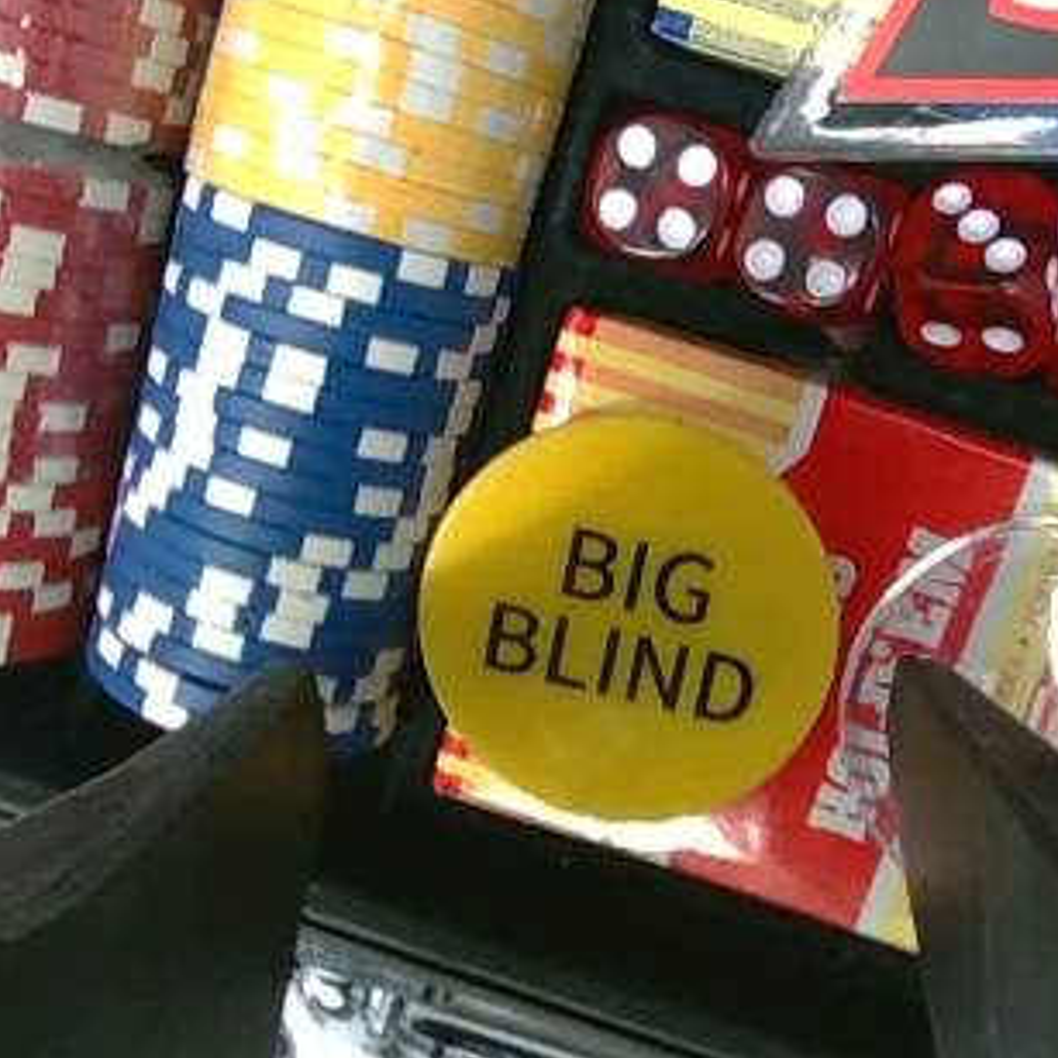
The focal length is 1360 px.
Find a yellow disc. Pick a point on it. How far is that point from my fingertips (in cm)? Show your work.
Where the fingertips would meet: at (608, 696), depth ≈ 14.9 cm
Yellow disc: at (628, 597), depth ≈ 15.3 cm
Ahead = object depth − fingertip depth = 15.3 − 14.9 = 0.4 cm
Right of the fingertips ≈ 0.2 cm
Down from the fingertips ≈ -1.0 cm
Total distance = √(ahead² + right² + down²) = √(0.4² + 0.2² + (-1.0)²) = 1.1 cm
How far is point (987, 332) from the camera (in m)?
0.156
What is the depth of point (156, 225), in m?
0.163
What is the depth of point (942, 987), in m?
0.123
